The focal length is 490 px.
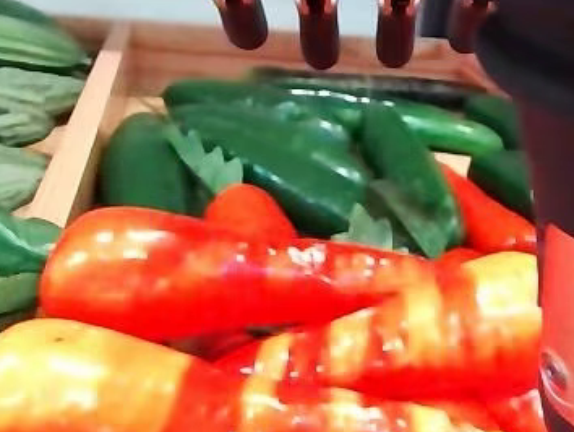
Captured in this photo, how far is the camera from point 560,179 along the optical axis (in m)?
0.064

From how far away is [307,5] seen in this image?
0.158 meters

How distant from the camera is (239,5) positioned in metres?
0.154

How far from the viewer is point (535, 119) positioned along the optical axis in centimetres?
6.1

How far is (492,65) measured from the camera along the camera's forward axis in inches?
2.46

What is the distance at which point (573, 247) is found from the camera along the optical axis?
7.0cm

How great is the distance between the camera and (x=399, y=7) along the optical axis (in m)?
0.153

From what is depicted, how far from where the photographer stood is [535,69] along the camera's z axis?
2.22 inches
